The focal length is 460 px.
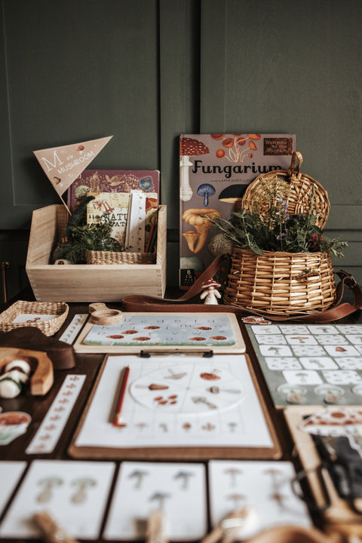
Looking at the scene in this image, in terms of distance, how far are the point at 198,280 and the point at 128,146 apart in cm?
59

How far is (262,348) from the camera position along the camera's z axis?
1008mm

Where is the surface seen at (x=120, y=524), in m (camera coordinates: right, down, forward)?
(-0.07, 0.28, 0.51)

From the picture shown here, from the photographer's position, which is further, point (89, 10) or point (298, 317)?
point (89, 10)

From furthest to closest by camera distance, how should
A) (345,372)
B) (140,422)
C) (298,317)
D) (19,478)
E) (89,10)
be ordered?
(89,10)
(298,317)
(345,372)
(140,422)
(19,478)

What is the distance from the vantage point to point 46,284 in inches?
53.2

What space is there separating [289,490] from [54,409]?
0.40 m

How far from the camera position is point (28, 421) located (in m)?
0.72

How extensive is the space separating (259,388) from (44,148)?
125 centimetres

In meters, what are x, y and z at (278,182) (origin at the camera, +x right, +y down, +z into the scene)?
(0.33, -0.30, 1.56)

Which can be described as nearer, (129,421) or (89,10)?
(129,421)

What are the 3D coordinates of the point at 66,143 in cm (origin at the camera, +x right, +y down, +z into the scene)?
(-41, -46, 166)

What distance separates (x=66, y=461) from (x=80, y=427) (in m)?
0.07

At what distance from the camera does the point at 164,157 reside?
1.65m

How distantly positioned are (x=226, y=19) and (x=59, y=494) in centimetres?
154

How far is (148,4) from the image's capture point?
158cm

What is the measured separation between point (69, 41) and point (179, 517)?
158cm

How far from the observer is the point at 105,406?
2.49 ft

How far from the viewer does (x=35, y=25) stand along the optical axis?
5.24ft

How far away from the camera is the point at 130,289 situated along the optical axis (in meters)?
1.36

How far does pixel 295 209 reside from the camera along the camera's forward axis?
1.58m

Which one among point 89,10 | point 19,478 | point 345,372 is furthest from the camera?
point 89,10

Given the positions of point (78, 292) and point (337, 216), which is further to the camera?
point (337, 216)
